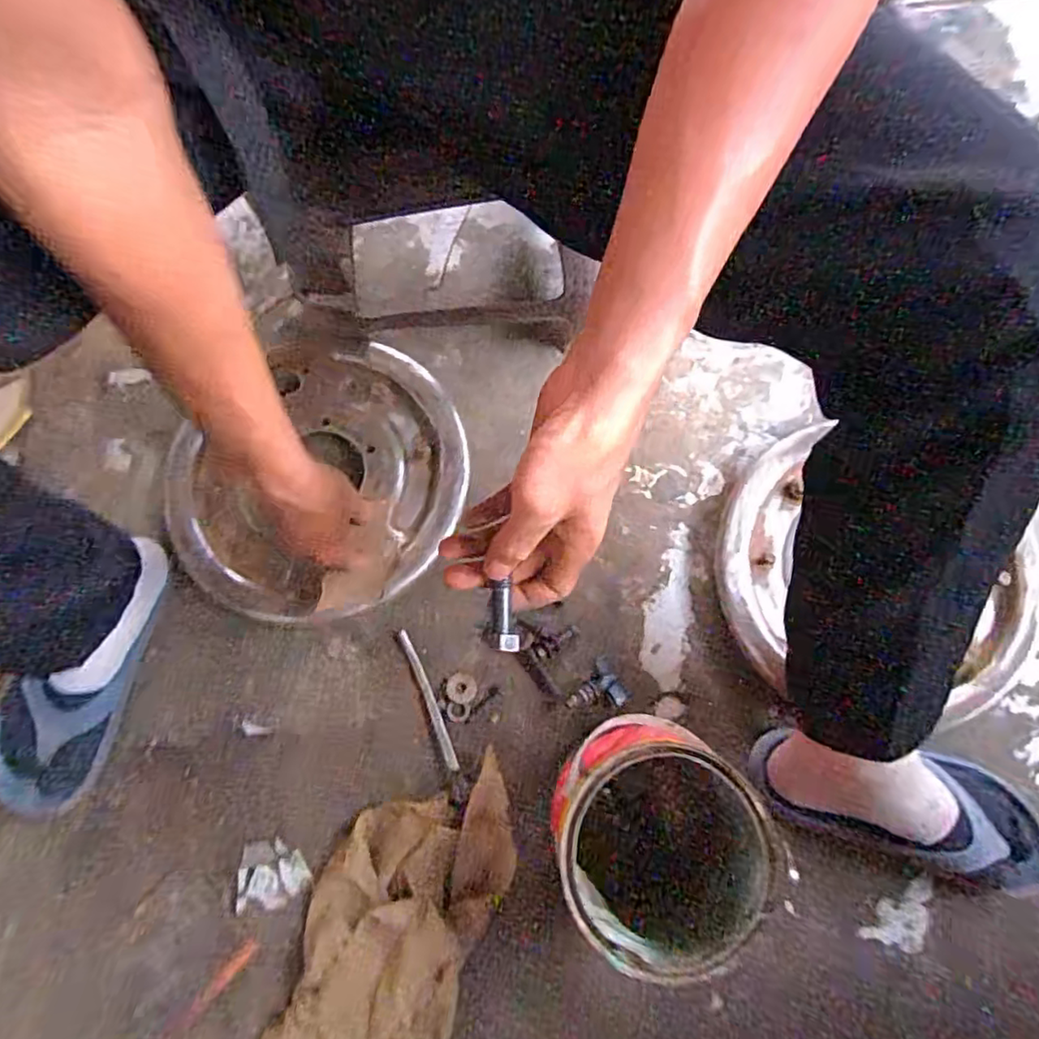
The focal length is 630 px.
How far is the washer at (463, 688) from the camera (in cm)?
61.5
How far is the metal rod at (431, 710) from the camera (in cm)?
61.0
